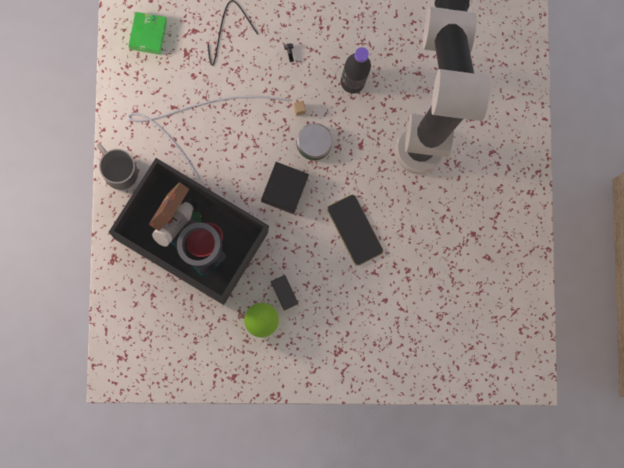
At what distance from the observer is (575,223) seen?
3.513 m

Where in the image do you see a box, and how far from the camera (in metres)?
(147, 33), 2.792 metres

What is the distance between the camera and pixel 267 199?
2.741m

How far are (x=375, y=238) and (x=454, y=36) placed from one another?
23.46 inches

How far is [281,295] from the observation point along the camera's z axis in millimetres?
2733

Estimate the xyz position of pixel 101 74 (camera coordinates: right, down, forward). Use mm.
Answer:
(-504, -381, 2803)

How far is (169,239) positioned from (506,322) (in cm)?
81.5

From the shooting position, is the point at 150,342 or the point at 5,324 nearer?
the point at 150,342

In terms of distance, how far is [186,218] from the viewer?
105.53 inches

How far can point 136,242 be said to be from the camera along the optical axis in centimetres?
274.9

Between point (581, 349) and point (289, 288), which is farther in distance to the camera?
point (581, 349)

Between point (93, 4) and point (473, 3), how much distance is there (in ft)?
4.076

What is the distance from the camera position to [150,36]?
2.791m

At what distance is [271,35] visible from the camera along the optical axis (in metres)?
2.839

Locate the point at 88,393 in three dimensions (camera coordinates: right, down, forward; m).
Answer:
(-0.513, 0.366, 2.697)

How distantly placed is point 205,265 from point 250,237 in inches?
6.59

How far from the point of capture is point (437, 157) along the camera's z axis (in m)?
2.784
